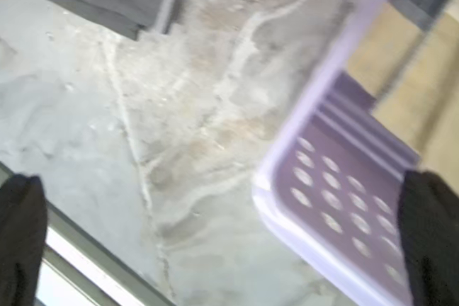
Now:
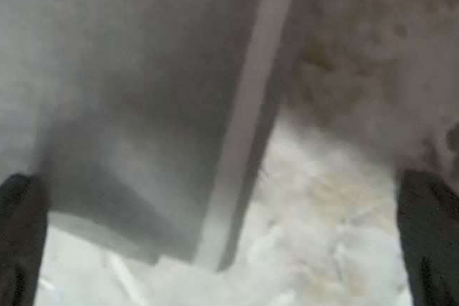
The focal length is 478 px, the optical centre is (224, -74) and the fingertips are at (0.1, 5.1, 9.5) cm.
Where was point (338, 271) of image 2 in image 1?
[207, 54]
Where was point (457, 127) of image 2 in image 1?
out of view
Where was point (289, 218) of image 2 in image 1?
[191, 29]
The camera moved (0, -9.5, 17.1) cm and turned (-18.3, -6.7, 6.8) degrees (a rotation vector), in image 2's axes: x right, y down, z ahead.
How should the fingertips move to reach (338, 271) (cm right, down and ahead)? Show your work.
Match in image 1: (207, 54)
Lens distortion: small
With the camera's turn undone = (207, 54) rotated by (18.3, 6.7, -6.8) degrees = (269, -103)
Shift in y = -103 − 271 = -374 px
Pixels from centre = -103 − (-74) = -29 px
Depth = (focal length × move down − pixels from centre × move ahead) ÷ shift = (478 × (-9.5) − (-29) × 17.1) ÷ (-374) = (-4541 − (-495.9)) ÷ (-374) = -4045.1 ÷ (-374) = 10.8 cm
Right of the camera ≈ 2.6 cm
Down from the camera ≈ 7.3 cm
Offset = (right, down, depth) − fingertips = (2.6, 7.3, 10.8) − (0.1, 5.1, 9.5) = (2.5, 2.2, 1.3) cm
If I closed now, would that point be between the fingertips? no
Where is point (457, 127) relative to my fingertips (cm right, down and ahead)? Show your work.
Match in image 1: out of view, so can't triangulate
Estimated depth ≈ 9.0 cm
Right of the camera ≈ 4.4 cm
Down from the camera ≈ 3.5 cm
Offset = (right, down, depth) − fingertips = (4.4, 3.5, 9.0) − (0.1, 5.1, 9.5) = (4.3, -1.6, -0.5) cm
If I closed now, would that point be between the fingertips? maybe
